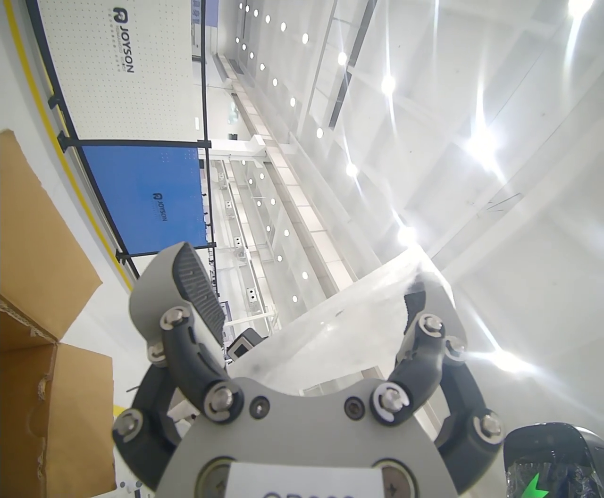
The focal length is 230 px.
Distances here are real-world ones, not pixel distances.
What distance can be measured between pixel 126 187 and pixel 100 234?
1.918 feet

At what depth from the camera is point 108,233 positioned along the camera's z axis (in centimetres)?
238.5

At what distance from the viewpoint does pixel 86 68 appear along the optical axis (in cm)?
139.9

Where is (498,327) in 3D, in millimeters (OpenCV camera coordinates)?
(4263, 1781, 4877)

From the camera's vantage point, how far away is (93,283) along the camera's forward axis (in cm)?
38.8

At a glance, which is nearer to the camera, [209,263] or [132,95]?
[132,95]

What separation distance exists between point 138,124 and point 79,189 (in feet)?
2.67

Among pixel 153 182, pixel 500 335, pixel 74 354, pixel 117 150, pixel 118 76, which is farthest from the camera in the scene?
pixel 500 335

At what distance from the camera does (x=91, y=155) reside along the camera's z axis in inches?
71.18

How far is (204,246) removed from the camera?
306.2cm

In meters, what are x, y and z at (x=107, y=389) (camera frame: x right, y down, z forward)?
(-0.375, 0.262, 0.391)

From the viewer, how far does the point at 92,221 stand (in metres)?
2.08

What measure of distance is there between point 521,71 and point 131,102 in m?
5.96

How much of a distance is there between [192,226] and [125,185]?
805 millimetres

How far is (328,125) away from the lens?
745.7 centimetres

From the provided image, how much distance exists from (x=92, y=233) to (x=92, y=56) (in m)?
1.48

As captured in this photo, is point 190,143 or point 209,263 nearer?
point 190,143

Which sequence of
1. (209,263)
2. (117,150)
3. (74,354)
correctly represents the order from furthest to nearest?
(209,263) → (117,150) → (74,354)

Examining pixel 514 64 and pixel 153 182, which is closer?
pixel 153 182

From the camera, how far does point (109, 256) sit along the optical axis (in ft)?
7.81

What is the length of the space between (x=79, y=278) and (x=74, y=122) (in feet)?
7.08

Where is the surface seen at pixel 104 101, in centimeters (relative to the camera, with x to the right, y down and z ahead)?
(-155.0, -111.9, 158.1)

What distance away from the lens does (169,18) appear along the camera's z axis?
1.38 metres
